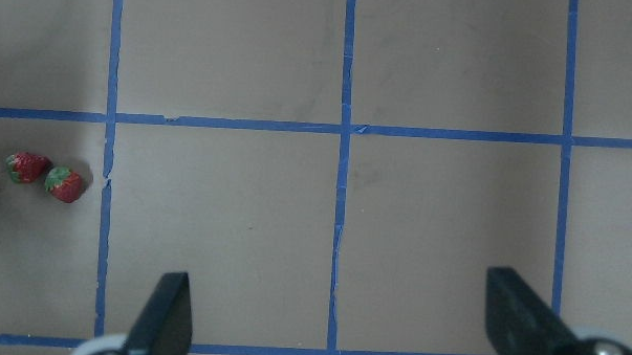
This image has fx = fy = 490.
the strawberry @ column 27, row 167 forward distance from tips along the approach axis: 0.316 metres
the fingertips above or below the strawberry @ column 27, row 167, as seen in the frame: below
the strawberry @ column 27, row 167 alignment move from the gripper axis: left: 0.284 metres and down: 0.036 metres
